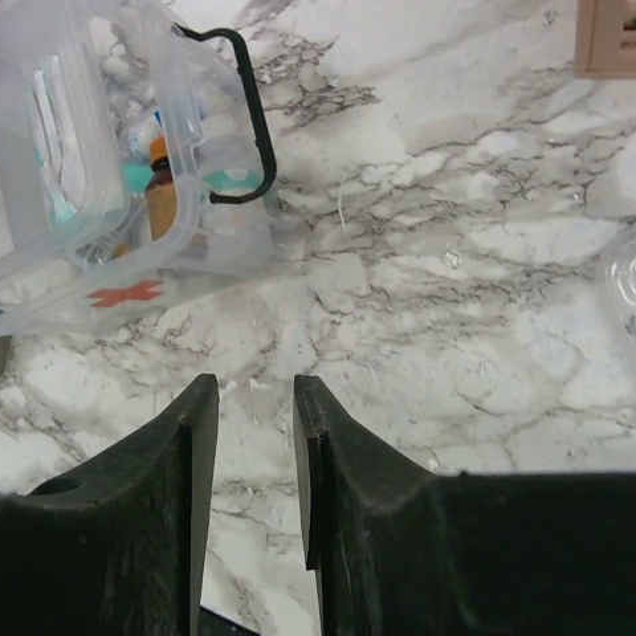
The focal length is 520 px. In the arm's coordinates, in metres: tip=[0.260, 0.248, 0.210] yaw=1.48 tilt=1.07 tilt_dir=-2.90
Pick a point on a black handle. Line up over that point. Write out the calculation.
Black handle: pixel (243, 58)
Going straight down, the gripper lands at: (425, 375)
Gap right in the picture ≈ -0.078 m
Gap up in the picture ≈ 0.185 m
Picture right, in the arm's axes = (cos(yaw), sin(yaw)) = (cos(1.48), sin(1.48)) = (0.091, 0.996)
Picture up, in the arm's axes = (-sin(yaw), cos(yaw)) = (-0.996, 0.091)
Move = gap right * picture right + gap up * picture up = -0.078 * (0.091, 0.996) + 0.185 * (-0.996, 0.091) = (-0.191, -0.061) m
New position = tip + move = (0.260, 0.248) + (-0.191, -0.061) = (0.069, 0.187) m
Distance to move = sqrt((-0.191)^2 + (-0.061)^2) = 0.201 m
Lined up before moving (within 0.02 m)? 0.201 >= 0.02, so no
